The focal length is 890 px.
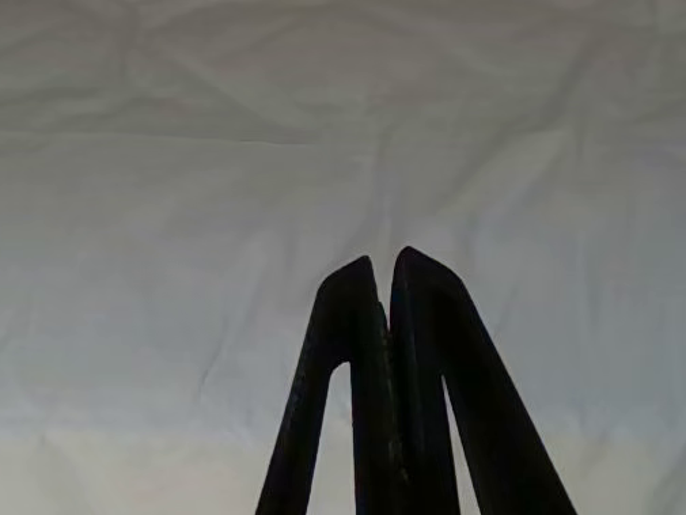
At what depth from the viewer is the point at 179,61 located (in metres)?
0.497

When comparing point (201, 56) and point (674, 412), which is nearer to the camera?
point (674, 412)

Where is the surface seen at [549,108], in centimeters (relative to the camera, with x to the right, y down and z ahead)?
(10.3, -7.4, 45.1)

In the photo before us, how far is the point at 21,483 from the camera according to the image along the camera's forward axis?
35.3 cm

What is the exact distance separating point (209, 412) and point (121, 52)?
257mm

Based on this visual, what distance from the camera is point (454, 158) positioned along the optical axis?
419mm

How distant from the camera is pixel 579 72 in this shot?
48.1 cm

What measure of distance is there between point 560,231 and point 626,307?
4.4cm

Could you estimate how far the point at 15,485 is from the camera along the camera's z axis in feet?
1.160

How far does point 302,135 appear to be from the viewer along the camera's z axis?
1.434 ft

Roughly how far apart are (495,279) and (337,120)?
0.130 m

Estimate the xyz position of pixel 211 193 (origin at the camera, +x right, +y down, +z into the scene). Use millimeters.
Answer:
(-60, -29, 402)

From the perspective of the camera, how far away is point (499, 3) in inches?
21.70

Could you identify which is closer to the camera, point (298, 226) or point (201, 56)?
point (298, 226)

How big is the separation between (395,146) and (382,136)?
10 mm

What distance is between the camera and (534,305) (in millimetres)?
360

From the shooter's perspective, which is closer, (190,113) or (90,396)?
(90,396)

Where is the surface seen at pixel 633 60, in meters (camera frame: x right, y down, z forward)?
(0.158, -0.106, 0.494)

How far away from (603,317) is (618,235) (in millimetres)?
42

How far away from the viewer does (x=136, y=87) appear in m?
0.475

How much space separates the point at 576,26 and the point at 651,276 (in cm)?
21.3
